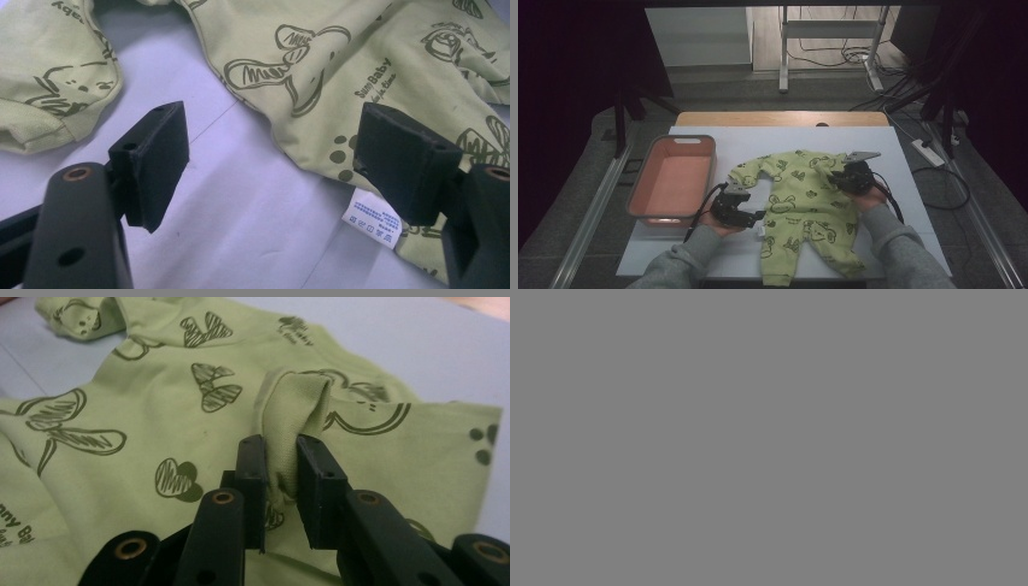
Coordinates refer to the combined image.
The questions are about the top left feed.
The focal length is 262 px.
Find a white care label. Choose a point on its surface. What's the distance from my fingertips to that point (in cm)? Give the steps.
Where the fingertips would meet: pixel (266, 133), depth ≈ 10.8 cm
White care label: pixel (374, 218), depth ≈ 13.2 cm
Forward = object depth − fingertip depth = 13.2 − 10.8 = 2.4 cm
Right of the fingertips ≈ 5.6 cm
Down from the fingertips ≈ 4.2 cm
Total distance = √(forward² + right² + down²) = √(2.4² + 5.6² + 4.2²) = 7.4 cm
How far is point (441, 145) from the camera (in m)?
0.07
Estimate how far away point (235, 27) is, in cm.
18.7
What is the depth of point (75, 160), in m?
0.14
